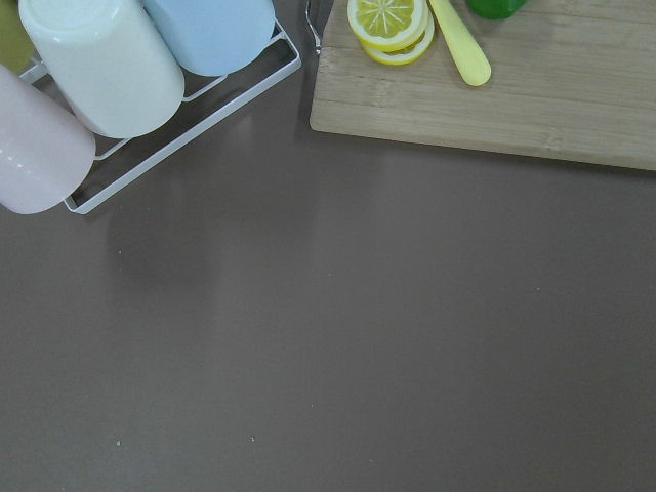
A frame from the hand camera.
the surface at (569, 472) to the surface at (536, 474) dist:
2.4 cm
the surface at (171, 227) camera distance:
39.8 cm
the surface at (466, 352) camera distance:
36.6 cm
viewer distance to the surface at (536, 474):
35.3 cm
